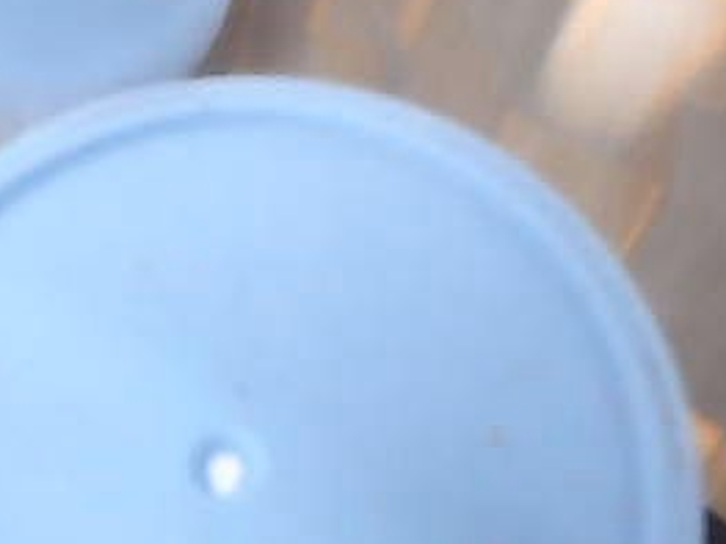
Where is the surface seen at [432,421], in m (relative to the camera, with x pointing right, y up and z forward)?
(0.004, -0.010, 0.081)

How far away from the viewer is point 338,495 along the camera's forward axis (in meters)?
0.08

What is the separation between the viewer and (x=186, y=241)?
8.6cm

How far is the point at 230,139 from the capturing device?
0.09m

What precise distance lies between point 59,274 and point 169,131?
0.01 meters

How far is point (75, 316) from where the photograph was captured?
84 mm

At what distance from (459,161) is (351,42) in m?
0.26

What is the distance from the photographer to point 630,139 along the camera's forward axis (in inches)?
12.46

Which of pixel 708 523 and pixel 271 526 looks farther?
pixel 708 523

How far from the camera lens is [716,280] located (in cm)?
29.8

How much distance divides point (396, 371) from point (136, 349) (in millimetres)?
17

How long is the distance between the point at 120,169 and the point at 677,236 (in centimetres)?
23.4

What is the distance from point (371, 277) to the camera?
8.4 centimetres

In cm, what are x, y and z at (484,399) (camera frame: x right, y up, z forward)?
(0.8, -0.8, 8.2)

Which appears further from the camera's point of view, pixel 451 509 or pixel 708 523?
pixel 708 523

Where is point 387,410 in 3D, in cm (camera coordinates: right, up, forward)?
(0.2, -0.9, 8.1)

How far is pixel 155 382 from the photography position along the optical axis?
82mm

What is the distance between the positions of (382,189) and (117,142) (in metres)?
0.02

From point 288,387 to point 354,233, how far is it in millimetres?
12

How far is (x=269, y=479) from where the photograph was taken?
79 mm
